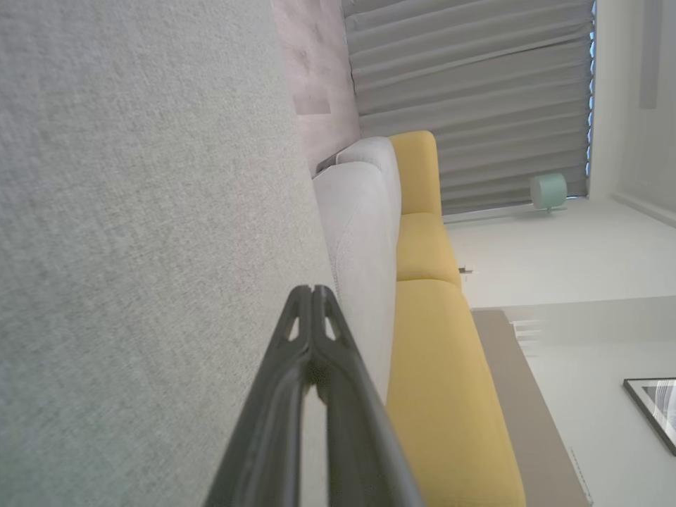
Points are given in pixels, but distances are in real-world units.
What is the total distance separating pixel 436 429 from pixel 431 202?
84.04 inches

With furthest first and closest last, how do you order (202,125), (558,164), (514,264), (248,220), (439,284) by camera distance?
(558,164) → (514,264) → (439,284) → (248,220) → (202,125)

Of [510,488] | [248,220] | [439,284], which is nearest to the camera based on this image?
[248,220]

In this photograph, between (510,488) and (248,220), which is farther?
(510,488)

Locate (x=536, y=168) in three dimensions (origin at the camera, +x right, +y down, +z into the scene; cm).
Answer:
(188.6, -81.0, 346.0)

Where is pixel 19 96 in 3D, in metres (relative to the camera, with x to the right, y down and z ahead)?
(-0.095, -0.048, 0.094)

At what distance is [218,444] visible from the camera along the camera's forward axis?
0.160 metres

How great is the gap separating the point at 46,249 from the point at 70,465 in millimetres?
69

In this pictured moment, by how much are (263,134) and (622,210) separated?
3.723m

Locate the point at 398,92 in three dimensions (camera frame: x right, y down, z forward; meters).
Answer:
(0.570, -1.529, 3.382)

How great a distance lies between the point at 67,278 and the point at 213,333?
0.076m

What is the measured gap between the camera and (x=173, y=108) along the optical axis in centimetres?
15.9

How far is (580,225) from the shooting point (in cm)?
288.5

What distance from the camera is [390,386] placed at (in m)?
1.084

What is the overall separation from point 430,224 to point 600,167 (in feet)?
6.424

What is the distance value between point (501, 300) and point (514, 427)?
0.912 meters

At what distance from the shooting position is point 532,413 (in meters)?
1.278

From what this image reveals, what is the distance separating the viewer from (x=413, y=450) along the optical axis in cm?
86.0

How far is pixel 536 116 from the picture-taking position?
329.0 cm

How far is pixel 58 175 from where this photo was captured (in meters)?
0.103

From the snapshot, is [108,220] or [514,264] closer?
[108,220]

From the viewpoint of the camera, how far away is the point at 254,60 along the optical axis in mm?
264

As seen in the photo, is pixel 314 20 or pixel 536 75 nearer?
pixel 314 20
